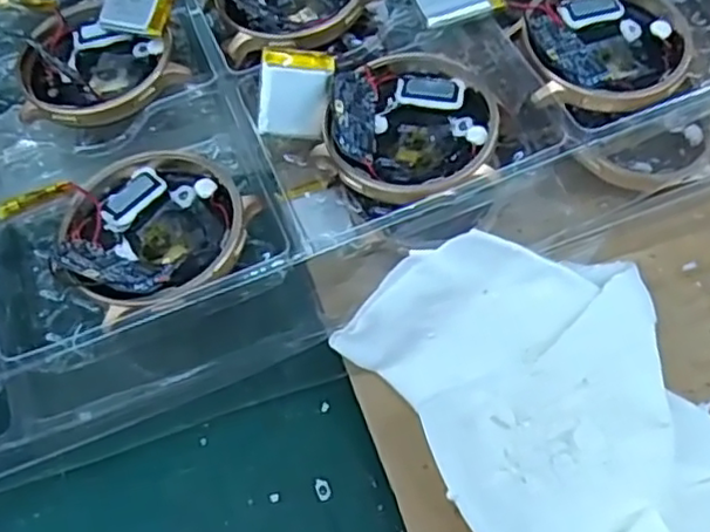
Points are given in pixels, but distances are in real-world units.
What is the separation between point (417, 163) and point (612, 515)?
96 mm

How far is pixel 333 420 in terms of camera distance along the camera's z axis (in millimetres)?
199

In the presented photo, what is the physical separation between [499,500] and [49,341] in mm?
112

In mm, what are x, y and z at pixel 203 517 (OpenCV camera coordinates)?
(-39, 65, 191)

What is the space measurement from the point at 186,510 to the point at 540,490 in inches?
3.52

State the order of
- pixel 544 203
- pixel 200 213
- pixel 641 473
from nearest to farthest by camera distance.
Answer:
pixel 641 473 → pixel 200 213 → pixel 544 203

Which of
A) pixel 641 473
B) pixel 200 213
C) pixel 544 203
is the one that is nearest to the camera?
pixel 641 473

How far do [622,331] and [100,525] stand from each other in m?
0.141

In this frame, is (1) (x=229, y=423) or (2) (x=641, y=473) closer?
(2) (x=641, y=473)

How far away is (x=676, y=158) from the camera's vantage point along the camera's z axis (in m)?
0.213

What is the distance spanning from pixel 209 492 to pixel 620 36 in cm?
16.8

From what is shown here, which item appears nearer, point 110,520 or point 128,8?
point 110,520

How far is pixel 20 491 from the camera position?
0.193m

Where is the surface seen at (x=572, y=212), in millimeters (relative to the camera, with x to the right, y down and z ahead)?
(62, -15, 212)

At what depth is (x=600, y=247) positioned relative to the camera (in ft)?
0.671

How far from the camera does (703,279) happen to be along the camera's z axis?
0.202m

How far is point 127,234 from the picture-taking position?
0.187m

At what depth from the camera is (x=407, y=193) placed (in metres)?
0.182

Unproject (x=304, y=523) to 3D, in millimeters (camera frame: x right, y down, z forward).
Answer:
(-13, 66, 189)

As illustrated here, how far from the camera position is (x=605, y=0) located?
8.21 inches

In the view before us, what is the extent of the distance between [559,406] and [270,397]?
76 mm

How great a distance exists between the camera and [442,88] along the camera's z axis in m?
0.197
